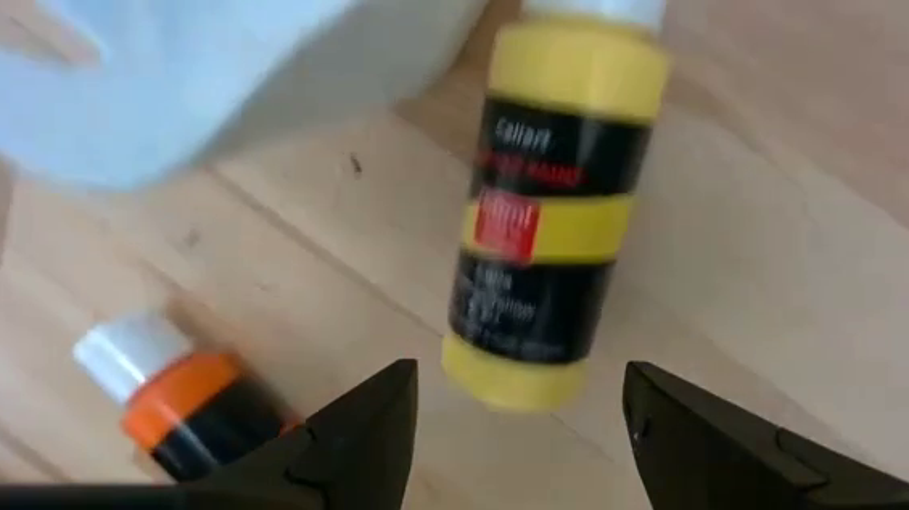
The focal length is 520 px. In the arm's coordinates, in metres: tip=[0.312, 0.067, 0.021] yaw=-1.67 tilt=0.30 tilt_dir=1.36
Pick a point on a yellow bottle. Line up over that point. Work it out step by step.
Yellow bottle: at (578, 65)
Spot straight below the gripper: (525, 378)
Gap right in the image: about 0.007 m
Gap up in the image: about 0.061 m
Image right, in the arm's axes = (cos(yaw), sin(yaw)) = (cos(-1.67), sin(-1.67)) = (-0.099, -0.995)
Image up, in the arm's axes = (-sin(yaw), cos(yaw)) = (0.995, -0.099)
Move = gap right * image right + gap up * image up = 0.007 * (-0.099, -0.995) + 0.061 * (0.995, -0.099) = (0.060, -0.013) m
New position = tip + move = (0.312, 0.067) + (0.060, -0.013) = (0.372, 0.054) m
Distance to move = sqrt(0.060^2 + (-0.013)^2) = 0.061 m
Lined up to begin with (within 0.02 m)? 0.061 >= 0.02, so no
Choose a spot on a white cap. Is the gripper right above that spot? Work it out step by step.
White cap: at (131, 346)
Spot straight below the gripper: (525, 378)
Gap right in the image: about -0.117 m
Gap up in the image: about -0.012 m (measured parallel to the ground, though from here the point appears above the landing spot)
Image right, in the arm's axes = (cos(yaw), sin(yaw)) = (cos(-1.67), sin(-1.67)) = (-0.099, -0.995)
Image up, in the arm's axes = (-sin(yaw), cos(yaw)) = (0.995, -0.099)
Move = gap right * image right + gap up * image up = -0.117 * (-0.099, -0.995) + (-0.012) * (0.995, -0.099) = (0.000, 0.118) m
New position = tip + move = (0.312, 0.067) + (0.000, 0.118) = (0.312, 0.185) m
Distance to move = sqrt(0.000^2 + 0.118^2) = 0.118 m
Lined up (within 0.02 m)? 0.118 >= 0.02, so no
